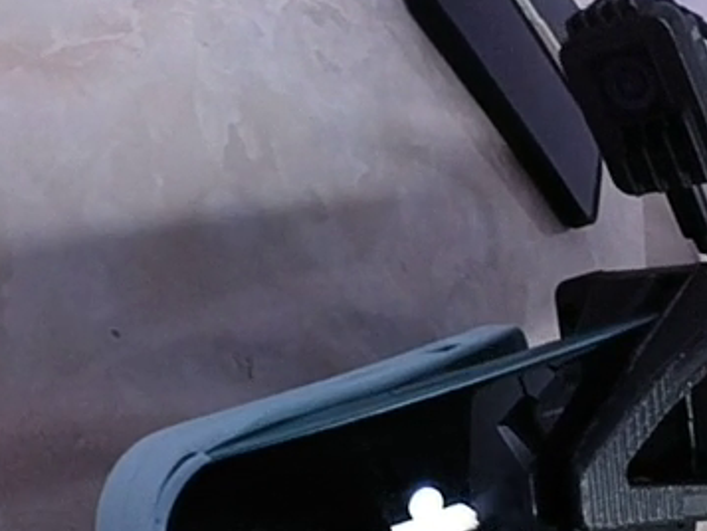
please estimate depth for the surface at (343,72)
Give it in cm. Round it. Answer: 23 centimetres
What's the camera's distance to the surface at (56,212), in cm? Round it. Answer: 14 centimetres
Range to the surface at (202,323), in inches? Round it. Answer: 6 inches
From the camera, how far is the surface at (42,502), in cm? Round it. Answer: 12 centimetres
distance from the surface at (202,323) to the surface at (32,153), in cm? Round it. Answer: 6 centimetres
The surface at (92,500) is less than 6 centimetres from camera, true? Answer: Nope
